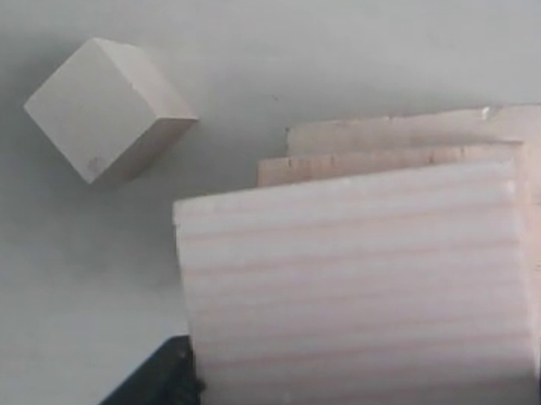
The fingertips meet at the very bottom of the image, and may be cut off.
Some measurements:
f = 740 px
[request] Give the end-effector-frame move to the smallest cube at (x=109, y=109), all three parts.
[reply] 3.8 in left / 0.0 in up / 6.9 in forward
